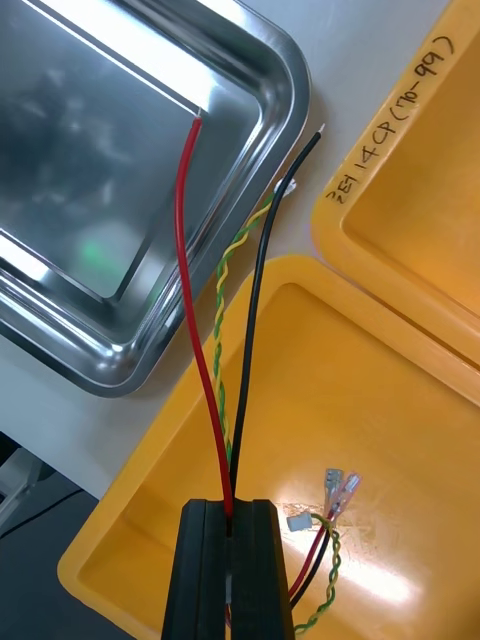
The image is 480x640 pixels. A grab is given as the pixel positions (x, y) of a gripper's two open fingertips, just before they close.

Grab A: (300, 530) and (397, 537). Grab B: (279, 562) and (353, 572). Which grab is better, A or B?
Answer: B

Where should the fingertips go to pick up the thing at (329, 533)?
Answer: [[281, 561], [351, 558]]

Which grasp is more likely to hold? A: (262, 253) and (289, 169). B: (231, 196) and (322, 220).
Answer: B

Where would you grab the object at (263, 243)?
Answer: [[234, 206], [318, 219]]

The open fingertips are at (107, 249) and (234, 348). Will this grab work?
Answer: No

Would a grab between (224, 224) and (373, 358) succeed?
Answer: No

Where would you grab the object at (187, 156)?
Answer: [[161, 214], [208, 187]]

